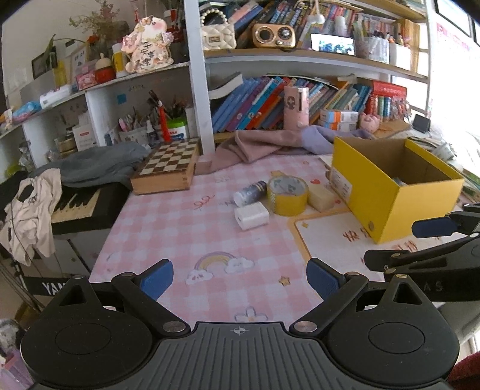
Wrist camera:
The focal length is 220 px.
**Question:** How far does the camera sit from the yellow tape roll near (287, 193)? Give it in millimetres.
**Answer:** About 443 mm

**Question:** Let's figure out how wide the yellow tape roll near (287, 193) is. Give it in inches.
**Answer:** About 3.0 in

